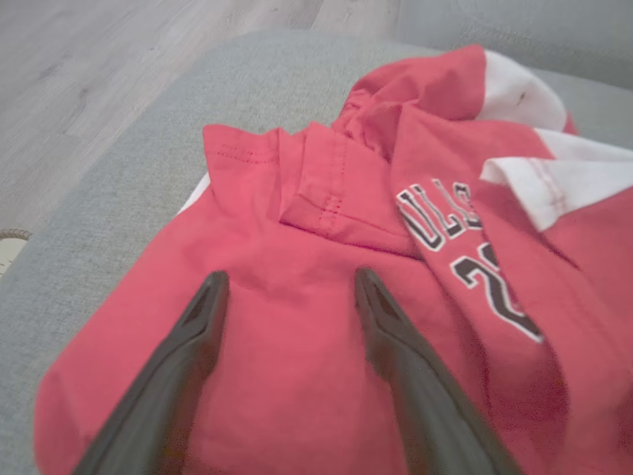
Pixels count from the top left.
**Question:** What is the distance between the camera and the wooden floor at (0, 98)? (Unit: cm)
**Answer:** 75.6 cm.

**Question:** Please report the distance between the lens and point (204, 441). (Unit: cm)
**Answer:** 7.5 cm.

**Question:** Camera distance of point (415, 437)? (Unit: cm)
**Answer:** 6.4 cm.

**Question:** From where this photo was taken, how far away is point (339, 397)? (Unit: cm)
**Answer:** 8.2 cm.

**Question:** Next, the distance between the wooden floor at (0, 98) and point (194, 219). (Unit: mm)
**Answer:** 1055 mm.

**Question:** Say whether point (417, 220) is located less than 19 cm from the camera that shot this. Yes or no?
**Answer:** Yes.

